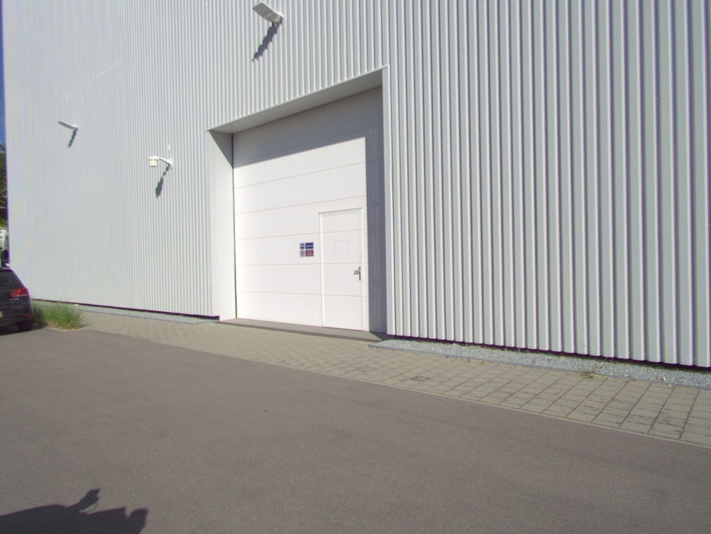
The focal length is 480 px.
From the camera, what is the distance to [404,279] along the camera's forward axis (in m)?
7.61

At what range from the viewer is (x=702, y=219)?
5219 mm

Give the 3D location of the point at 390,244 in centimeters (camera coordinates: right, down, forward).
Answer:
(62, -39, 855)

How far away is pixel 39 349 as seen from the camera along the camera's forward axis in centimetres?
840

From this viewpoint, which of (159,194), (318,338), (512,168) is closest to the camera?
(512,168)

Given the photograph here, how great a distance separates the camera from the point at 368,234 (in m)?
8.86

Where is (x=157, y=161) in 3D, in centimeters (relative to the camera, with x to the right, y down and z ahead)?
(-494, -256, 1171)

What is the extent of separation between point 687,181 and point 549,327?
85.3 inches

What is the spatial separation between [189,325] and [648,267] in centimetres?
895

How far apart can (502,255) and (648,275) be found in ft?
5.51

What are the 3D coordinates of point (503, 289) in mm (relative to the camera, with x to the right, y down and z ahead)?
(1998, 288, 6585)

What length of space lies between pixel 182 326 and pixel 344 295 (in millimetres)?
4097

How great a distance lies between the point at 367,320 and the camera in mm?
8917

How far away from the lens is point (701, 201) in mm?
5215

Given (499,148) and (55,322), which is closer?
(499,148)

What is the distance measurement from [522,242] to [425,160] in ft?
6.30

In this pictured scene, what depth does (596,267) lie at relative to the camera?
5.86 meters

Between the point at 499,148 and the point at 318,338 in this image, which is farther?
the point at 318,338

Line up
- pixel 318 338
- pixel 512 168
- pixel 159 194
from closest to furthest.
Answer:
1. pixel 512 168
2. pixel 318 338
3. pixel 159 194

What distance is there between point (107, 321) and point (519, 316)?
10.4m

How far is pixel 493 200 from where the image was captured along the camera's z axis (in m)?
6.68

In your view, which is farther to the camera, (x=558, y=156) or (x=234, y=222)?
(x=234, y=222)

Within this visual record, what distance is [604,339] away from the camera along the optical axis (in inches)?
229
